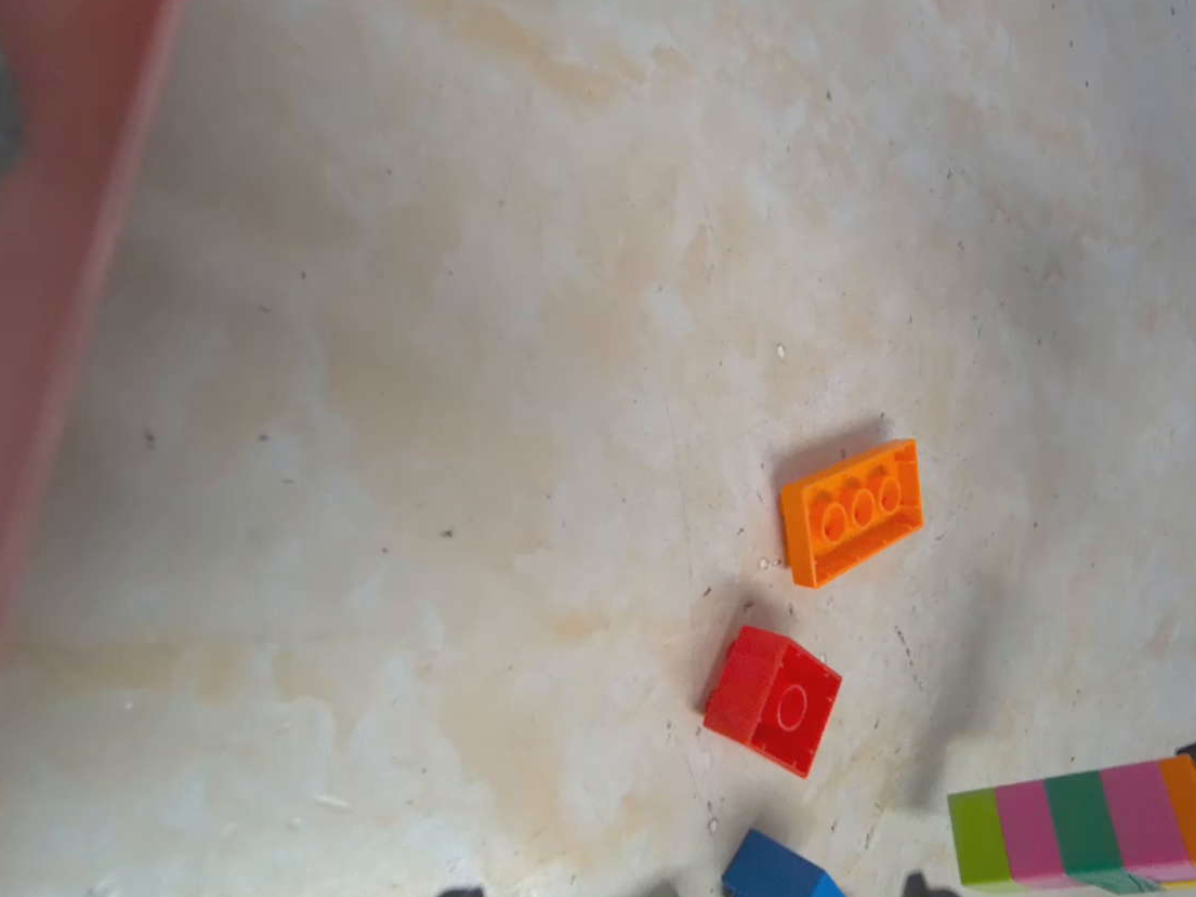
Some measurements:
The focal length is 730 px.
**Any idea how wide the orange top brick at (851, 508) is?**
roughly 33 millimeters

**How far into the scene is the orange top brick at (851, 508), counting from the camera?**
roughly 243 millimeters

